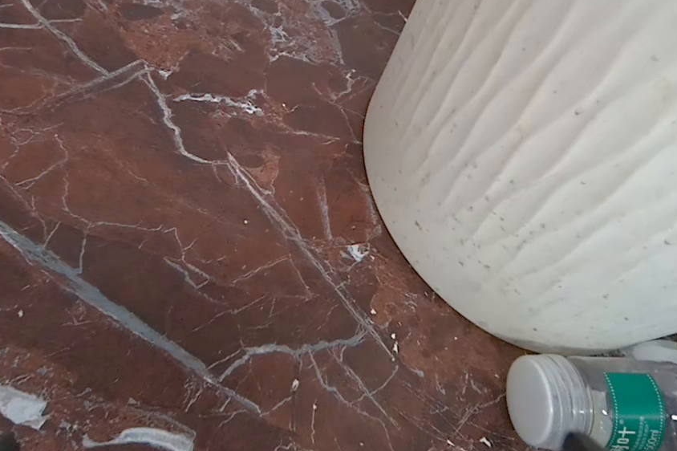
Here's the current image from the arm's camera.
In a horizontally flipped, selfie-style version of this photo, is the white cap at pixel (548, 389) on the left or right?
Left
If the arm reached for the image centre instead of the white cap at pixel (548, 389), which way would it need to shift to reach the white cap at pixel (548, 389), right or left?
Right
